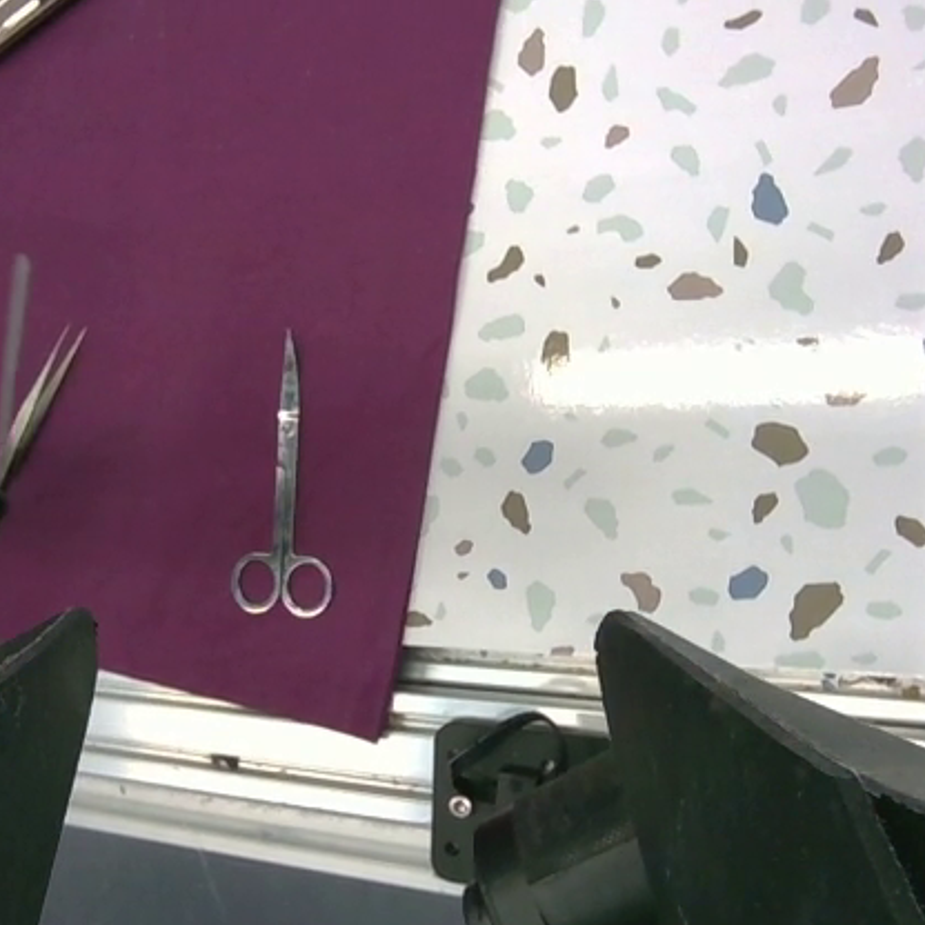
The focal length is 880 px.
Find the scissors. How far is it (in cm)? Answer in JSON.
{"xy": [279, 559], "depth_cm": 42.5}
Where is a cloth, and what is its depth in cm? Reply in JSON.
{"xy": [230, 163], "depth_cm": 44.5}
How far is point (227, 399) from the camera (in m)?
0.440
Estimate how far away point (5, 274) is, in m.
0.496
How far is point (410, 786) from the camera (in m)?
0.399
